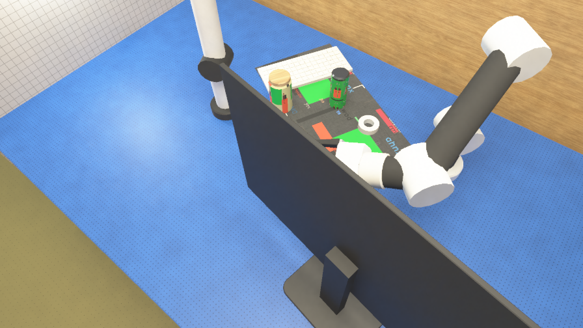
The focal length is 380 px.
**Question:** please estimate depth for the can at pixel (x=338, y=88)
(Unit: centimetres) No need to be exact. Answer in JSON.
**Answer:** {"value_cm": 113}

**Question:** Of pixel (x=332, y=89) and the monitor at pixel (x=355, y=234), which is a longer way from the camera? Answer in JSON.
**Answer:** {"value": "pixel (x=332, y=89)"}

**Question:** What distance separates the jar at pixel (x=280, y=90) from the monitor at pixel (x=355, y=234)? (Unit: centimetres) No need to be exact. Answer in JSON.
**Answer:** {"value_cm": 64}

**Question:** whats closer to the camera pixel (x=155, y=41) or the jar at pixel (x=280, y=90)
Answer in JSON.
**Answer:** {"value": "jar at pixel (x=280, y=90)"}

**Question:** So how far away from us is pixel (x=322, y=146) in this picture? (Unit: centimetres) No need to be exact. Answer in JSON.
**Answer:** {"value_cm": 50}

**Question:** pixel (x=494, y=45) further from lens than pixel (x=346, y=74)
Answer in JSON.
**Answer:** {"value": false}

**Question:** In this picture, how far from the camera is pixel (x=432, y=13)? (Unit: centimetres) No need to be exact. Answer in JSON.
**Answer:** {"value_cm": 128}

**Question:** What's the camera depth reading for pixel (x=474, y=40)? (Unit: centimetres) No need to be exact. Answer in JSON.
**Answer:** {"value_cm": 124}

